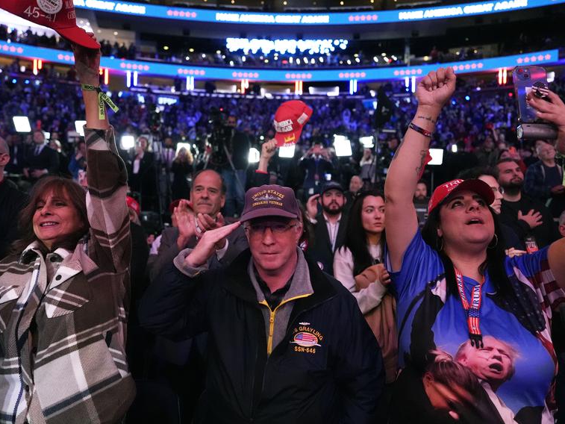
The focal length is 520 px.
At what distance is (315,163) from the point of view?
991cm

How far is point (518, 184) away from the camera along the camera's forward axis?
4376mm

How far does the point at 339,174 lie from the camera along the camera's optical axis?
34.2ft

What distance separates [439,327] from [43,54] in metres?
32.2

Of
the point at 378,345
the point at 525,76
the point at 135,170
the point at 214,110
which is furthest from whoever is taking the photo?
the point at 135,170

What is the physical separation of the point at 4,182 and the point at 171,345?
1.83 metres

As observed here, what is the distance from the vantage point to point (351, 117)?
91.8ft

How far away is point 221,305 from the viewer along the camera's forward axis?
222 cm

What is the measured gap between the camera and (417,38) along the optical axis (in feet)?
114

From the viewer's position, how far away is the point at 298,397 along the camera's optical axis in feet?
6.71

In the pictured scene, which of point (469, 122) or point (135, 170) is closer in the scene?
point (135, 170)

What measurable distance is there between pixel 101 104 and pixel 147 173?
7.75 metres

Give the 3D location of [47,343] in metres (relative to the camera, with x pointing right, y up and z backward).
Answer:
(-0.86, -0.48, -1.93)

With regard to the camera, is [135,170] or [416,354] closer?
[416,354]

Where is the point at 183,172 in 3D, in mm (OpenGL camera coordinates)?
(-1791, 707, -9444)

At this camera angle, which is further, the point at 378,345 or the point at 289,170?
the point at 289,170

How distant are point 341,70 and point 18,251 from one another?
3342cm

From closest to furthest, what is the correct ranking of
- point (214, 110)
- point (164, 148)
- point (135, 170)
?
point (214, 110) < point (135, 170) < point (164, 148)

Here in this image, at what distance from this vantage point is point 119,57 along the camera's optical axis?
3219 centimetres

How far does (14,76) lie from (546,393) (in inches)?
1127

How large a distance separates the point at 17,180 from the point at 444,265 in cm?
799

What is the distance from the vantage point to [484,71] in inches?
1187

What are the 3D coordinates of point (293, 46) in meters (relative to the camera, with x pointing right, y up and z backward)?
(0.77, 11.33, -35.84)
